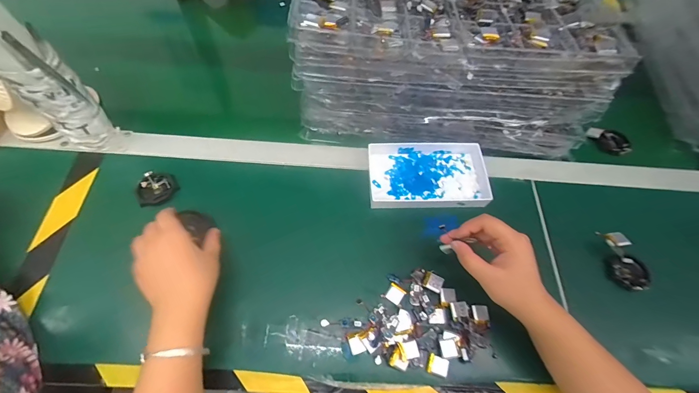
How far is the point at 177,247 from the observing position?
0.37 m

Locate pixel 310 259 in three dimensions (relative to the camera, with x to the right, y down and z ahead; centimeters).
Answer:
(-6.3, 10.0, 50.9)

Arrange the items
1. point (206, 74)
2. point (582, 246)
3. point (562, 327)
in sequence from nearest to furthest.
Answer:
point (562, 327) < point (582, 246) < point (206, 74)

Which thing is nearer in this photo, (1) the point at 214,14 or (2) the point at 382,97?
(2) the point at 382,97

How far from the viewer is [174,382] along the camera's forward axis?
298 mm

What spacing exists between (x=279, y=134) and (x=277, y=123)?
0.03m

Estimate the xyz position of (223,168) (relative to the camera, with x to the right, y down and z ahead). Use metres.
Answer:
(-0.193, -0.043, 0.492)

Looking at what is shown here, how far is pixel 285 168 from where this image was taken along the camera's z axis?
19.55 inches

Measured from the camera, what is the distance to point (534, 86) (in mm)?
441

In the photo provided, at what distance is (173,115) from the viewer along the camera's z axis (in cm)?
88.9

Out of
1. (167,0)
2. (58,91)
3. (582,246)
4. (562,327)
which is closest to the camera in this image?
(562,327)

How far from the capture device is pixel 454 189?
49.0 cm

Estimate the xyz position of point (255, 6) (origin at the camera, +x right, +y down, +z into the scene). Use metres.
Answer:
(-0.231, -0.469, 0.789)

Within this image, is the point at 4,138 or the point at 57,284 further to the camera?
the point at 4,138

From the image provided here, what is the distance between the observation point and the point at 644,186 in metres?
0.52

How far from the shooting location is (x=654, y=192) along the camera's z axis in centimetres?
52.2

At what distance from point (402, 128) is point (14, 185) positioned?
58.3 centimetres

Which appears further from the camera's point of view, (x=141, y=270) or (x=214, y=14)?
(x=214, y=14)

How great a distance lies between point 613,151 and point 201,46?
94.6cm

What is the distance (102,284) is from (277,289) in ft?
0.75

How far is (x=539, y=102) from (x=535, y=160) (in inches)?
4.35

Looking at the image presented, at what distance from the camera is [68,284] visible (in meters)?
0.41

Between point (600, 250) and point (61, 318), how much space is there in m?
0.70
